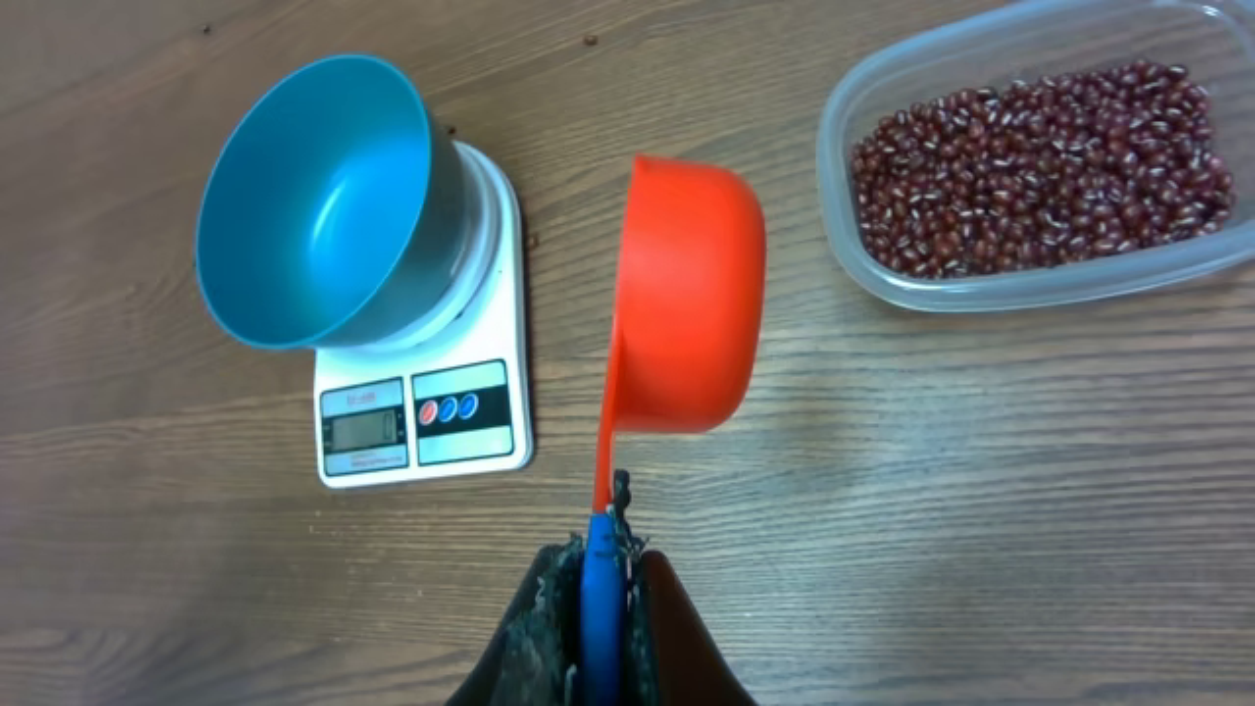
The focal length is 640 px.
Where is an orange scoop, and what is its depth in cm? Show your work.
Position in the image: (695, 228)
Endpoints: (612, 333), (754, 349)
Size in the image = √((754 - 612)² + (349 - 333)²) = 143 px
Physical size ≈ 2.7 cm
Depth = focal length · physical size / size in the image = 640 · 2.7 / 143 = 12.1 cm
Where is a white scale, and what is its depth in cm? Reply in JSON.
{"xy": [420, 393], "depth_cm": 38.4}
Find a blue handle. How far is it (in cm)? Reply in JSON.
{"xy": [602, 597], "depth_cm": 7.6}
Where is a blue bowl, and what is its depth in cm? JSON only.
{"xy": [328, 228], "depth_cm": 41.3}
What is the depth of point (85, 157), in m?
0.629
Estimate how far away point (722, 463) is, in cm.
32.8
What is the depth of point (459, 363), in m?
0.376
